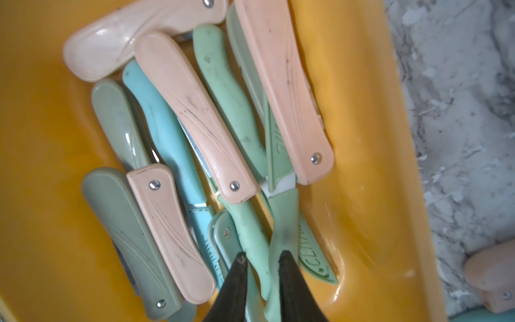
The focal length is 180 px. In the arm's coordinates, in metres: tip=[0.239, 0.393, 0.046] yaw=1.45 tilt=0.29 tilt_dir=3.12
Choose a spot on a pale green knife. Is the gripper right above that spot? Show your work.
Pale green knife: at (252, 231)
Spot straight below the gripper: (260, 243)
Offset right in the image ≈ -0.005 m
Offset up in the image ≈ 0.007 m
Image right, in the arm's axes = (cos(yaw), sin(yaw)) = (cos(1.45), sin(1.45)) = (0.121, 0.993)
Image up, in the arm's axes = (-sin(yaw), cos(yaw)) = (-0.993, 0.121)
Move = offset right × image right + offset up × image up = -0.005 × (0.121, 0.993) + 0.007 × (-0.993, 0.121) = (-0.008, -0.004) m
Goal = tip + move = (0.239, 0.393) + (-0.008, -0.004) = (0.231, 0.389) m
Length of the move = √((-0.008)² + (-0.004)²) = 0.009 m
Lined up (within 0.02 m)? 0.009 < 0.02, so yes
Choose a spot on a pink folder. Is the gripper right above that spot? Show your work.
Pink folder: at (195, 116)
Spot straight below the gripper: (260, 243)
Offset right in the image ≈ -0.036 m
Offset up in the image ≈ 0.071 m
Image right, in the arm's axes = (cos(yaw), sin(yaw)) = (cos(1.45), sin(1.45)) = (0.121, 0.993)
Image up, in the arm's axes = (-sin(yaw), cos(yaw)) = (-0.993, 0.121)
Move = offset right × image right + offset up × image up = -0.036 × (0.121, 0.993) + 0.071 × (-0.993, 0.121) = (-0.075, -0.027) m
Goal = tip + move = (0.239, 0.393) + (-0.075, -0.027) = (0.164, 0.366) m
Length of the move = √((-0.075)² + (-0.027)²) = 0.080 m
Lined up (within 0.02 m)? 0.080 ≥ 0.02, so no
